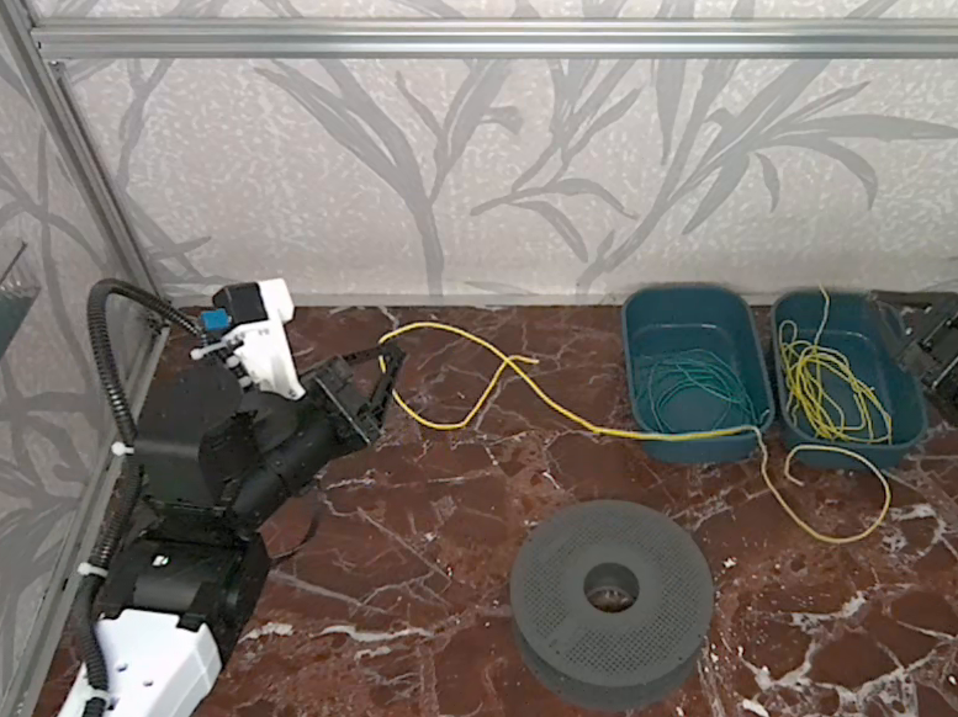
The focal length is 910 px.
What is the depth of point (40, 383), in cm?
102.0
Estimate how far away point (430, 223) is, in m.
1.190
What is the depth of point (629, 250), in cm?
122.4
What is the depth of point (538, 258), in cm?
122.9
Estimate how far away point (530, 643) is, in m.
0.858
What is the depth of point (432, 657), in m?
0.922
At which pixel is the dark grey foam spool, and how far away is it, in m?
(628, 622), 0.873 m
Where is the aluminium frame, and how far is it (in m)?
(126, 233), 1.157 m
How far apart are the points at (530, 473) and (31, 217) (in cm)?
62.6
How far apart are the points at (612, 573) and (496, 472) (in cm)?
21.7
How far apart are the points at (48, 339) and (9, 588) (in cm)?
28.0
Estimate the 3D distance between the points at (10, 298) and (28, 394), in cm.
28.7
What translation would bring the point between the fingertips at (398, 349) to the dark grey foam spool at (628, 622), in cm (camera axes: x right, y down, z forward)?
19.7, 25.8, 14.4
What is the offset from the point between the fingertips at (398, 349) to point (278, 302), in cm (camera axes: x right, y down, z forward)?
-7.7, -3.2, -6.7
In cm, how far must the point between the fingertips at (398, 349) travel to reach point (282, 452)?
14.4
